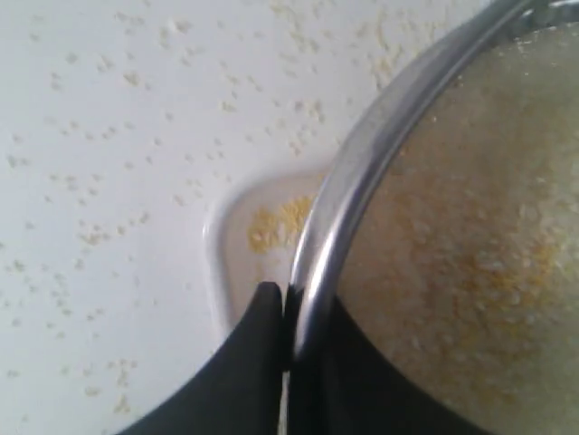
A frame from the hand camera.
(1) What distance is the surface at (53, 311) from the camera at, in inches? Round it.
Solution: 7 in
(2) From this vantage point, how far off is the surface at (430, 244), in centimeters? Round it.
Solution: 14 cm
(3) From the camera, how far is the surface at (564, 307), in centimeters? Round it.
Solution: 14 cm
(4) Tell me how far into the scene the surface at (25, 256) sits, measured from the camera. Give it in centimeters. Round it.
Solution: 16 cm
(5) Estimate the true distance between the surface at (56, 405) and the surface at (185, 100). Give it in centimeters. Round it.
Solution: 13 cm
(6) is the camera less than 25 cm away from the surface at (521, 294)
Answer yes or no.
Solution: yes
